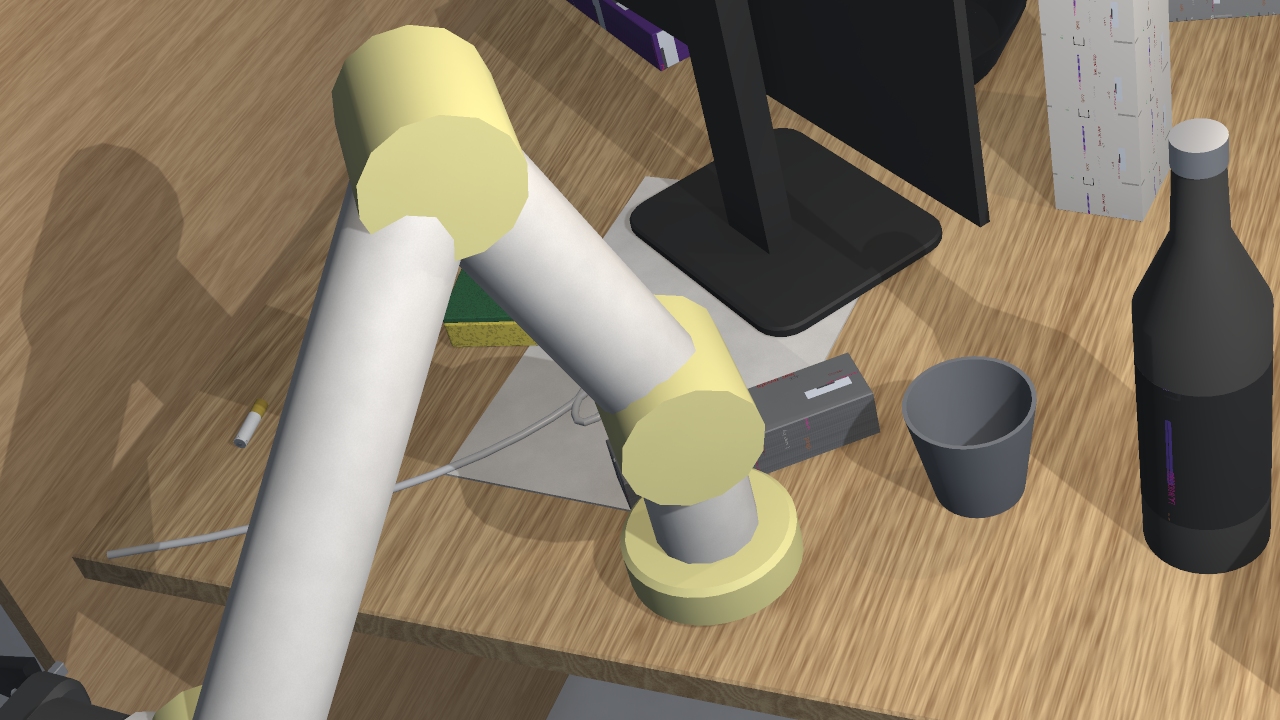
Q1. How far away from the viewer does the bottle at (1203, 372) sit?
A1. 1.02 meters.

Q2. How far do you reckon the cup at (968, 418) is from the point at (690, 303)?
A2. 0.22 meters.

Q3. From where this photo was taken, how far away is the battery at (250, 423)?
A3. 1.41 meters.

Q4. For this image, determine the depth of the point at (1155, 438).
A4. 1.07 meters.

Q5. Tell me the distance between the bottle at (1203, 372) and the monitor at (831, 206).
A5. 0.48 meters.

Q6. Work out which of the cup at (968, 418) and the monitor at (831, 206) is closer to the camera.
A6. The cup.

